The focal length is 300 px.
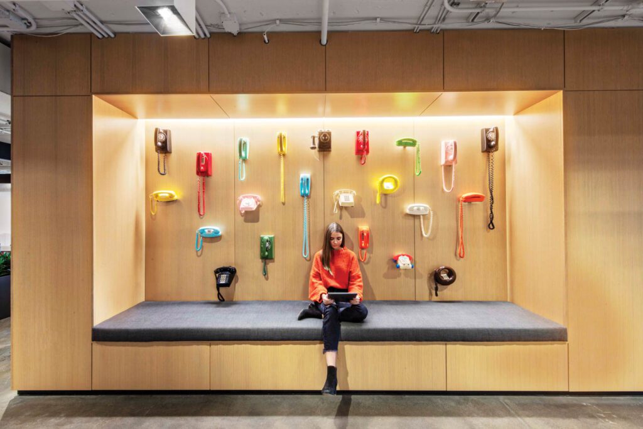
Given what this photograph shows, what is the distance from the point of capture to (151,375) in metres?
2.46

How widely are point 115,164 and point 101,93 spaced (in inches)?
24.8

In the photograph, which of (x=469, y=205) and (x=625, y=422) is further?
(x=469, y=205)

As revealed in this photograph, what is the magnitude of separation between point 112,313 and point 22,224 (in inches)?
41.5

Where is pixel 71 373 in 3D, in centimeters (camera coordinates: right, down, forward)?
(-212, 134, 250)

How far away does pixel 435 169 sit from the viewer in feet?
10.6

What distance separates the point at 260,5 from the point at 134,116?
1.81 metres

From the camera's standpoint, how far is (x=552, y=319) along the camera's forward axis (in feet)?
8.46

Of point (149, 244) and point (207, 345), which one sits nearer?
point (207, 345)

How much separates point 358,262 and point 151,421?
2188 mm

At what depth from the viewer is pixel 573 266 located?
2482 millimetres

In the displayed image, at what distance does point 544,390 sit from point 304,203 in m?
2.67

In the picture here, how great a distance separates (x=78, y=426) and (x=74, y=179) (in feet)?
6.29

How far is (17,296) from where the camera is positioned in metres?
2.51

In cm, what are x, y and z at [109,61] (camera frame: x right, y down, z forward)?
(-185, -134, 258)

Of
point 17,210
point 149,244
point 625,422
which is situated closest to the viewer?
point 625,422

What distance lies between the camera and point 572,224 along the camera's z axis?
249 cm

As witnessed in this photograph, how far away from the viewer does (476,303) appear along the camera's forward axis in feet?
10.1

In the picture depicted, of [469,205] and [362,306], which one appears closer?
[362,306]

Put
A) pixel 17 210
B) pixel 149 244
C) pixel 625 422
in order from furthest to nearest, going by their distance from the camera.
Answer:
pixel 149 244, pixel 17 210, pixel 625 422

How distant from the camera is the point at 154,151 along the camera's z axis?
3.26 m

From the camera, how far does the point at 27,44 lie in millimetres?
2555

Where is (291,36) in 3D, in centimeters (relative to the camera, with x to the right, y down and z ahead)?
(-26, -155, 258)
